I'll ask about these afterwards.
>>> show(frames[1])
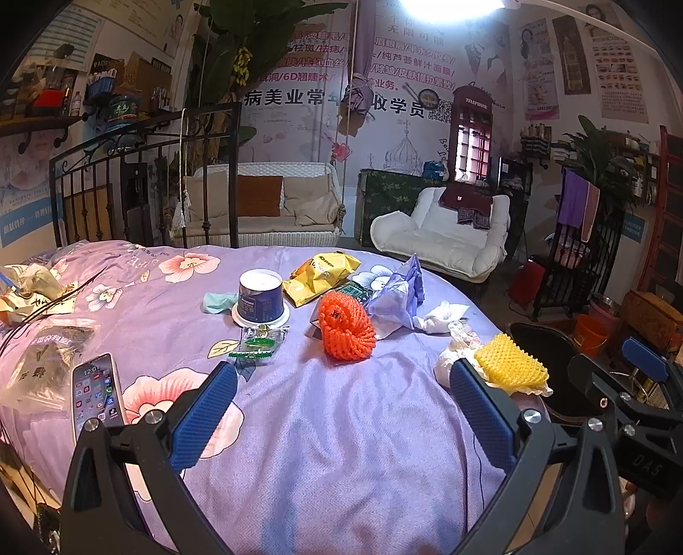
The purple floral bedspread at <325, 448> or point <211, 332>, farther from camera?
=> Of the purple floral bedspread at <325, 448> and point <211, 332>, the more distant from the viewpoint is point <211, 332>.
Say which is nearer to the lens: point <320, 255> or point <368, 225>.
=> Weighing point <320, 255> against point <368, 225> for camera distance, the nearer is point <320, 255>.
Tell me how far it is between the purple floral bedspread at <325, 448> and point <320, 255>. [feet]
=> The segment joining the purple floral bedspread at <325, 448> and point <320, 255> has a length of 1.1 feet.
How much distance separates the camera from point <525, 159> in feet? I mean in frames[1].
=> Judging by eye, point <525, 159> is 7.3 feet from the camera.
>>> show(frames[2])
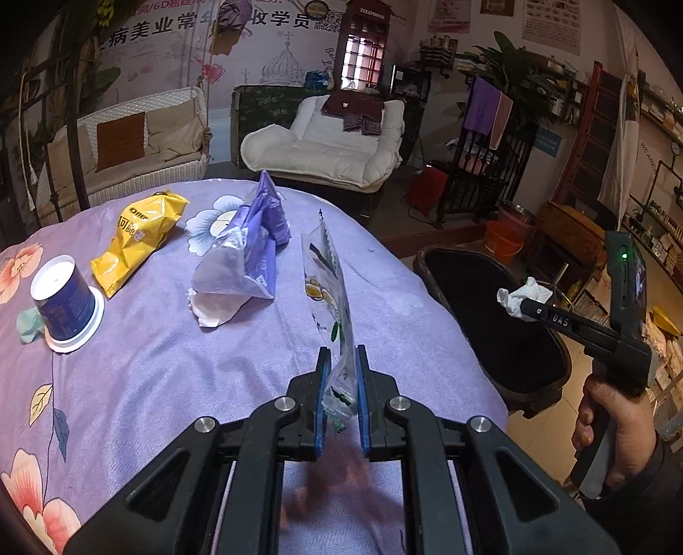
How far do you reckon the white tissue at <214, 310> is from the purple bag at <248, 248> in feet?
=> The white tissue at <214, 310> and the purple bag at <248, 248> sit about 0.2 feet from each other.
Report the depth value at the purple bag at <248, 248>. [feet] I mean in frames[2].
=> The distance from the camera to the purple bag at <248, 248> is 0.7 feet.
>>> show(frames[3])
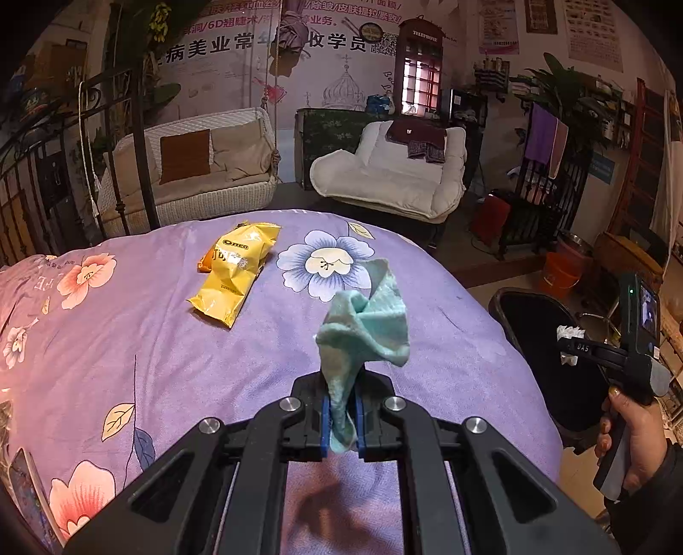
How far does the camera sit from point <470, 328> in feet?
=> The estimated depth of point <470, 328> from the camera is 0.9 feet.
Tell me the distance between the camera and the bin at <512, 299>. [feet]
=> In camera coordinates, the bin at <512, 299> has a depth of 1.3 feet.
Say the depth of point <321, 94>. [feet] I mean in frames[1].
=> In camera coordinates, point <321, 94> has a depth of 6.9 feet.
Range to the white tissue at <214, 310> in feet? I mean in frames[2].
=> The z-distance from the camera to the white tissue at <214, 310> is 0.7 feet.
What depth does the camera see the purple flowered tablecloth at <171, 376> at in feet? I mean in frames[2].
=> The distance between the lens and the purple flowered tablecloth at <171, 376> is 0.5 feet.
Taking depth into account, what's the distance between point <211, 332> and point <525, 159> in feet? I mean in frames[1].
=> Point <211, 332> and point <525, 159> are 11.0 feet apart.
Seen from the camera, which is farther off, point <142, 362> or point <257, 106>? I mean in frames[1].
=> Checking point <142, 362> against point <257, 106>, the farther from the camera turns out to be point <257, 106>.
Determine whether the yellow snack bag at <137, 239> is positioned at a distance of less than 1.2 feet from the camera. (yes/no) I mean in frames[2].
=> yes
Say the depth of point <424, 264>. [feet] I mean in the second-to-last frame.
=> The z-distance from the camera to point <424, 264> is 1.2 feet.
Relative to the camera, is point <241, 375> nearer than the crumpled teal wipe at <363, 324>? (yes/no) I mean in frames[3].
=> no
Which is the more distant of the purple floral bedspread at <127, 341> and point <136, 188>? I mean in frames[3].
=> Ranking the purple floral bedspread at <127, 341> and point <136, 188> by depth, the farther comes out as point <136, 188>.
